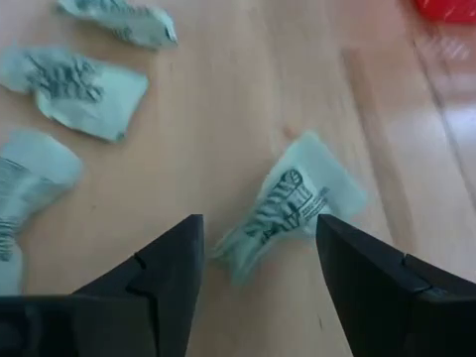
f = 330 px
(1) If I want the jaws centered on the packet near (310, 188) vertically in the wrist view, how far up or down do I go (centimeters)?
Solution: 1.2 cm up
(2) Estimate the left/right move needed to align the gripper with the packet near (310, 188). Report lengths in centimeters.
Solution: 1.6 cm right
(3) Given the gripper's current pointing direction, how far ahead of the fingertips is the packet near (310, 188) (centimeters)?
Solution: about 1.1 cm
